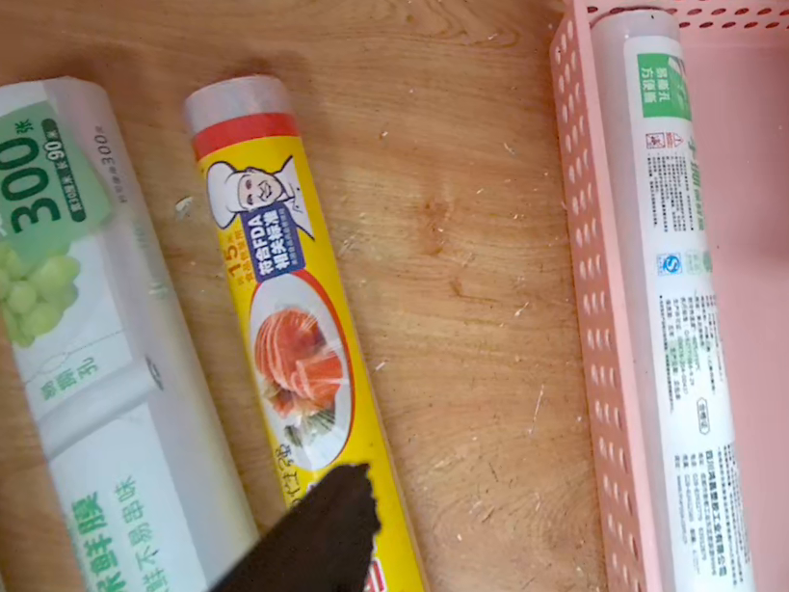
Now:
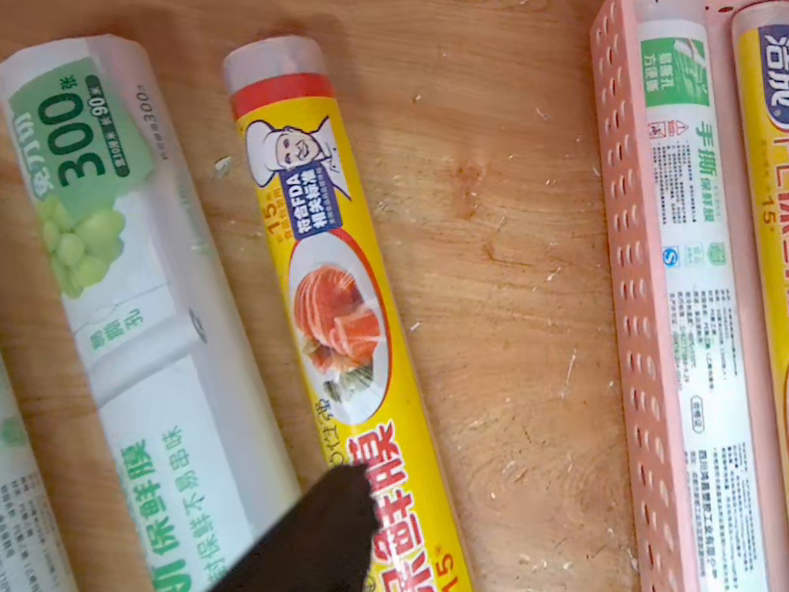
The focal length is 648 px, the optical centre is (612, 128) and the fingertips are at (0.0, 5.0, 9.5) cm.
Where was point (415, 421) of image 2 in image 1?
[378, 464]
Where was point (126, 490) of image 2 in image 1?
[77, 545]
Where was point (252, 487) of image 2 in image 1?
[208, 537]
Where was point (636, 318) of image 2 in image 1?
[596, 361]
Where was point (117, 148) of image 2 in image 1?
[73, 193]
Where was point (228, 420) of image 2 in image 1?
[184, 470]
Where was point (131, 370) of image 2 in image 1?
[84, 421]
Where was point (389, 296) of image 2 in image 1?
[353, 336]
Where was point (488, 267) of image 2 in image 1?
[455, 304]
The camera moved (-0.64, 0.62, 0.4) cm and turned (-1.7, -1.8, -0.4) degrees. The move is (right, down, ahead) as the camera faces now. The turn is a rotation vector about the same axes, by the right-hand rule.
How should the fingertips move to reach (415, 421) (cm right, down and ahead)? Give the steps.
Same point in image 1: (378, 464)
Lens distortion: small, but non-square pixels can throw off triangulation
Depth by eye ≈ 25.3 cm
Right of the camera ≈ -7.7 cm
Down from the camera ≈ 10.7 cm
From the fingertips = (right, down, depth) - fingertips = (-7.7, 10.7, 25.3) - (0.0, 5.0, 9.5) = (-7.7, 5.7, 15.8) cm
If I closed now, would that point be between the fingertips? no
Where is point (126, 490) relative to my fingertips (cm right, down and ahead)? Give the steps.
Same point in image 1: (77, 545)
Lens distortion: small, but non-square pixels can throw off triangulation
Depth by eye ≈ 21.7 cm
Right of the camera ≈ -16.3 cm
Down from the camera ≈ 11.4 cm
From the fingertips = (right, down, depth) - fingertips = (-16.3, 11.4, 21.7) - (0.0, 5.0, 9.5) = (-16.3, 6.4, 12.2) cm
If I closed now, would that point be between the fingertips? no
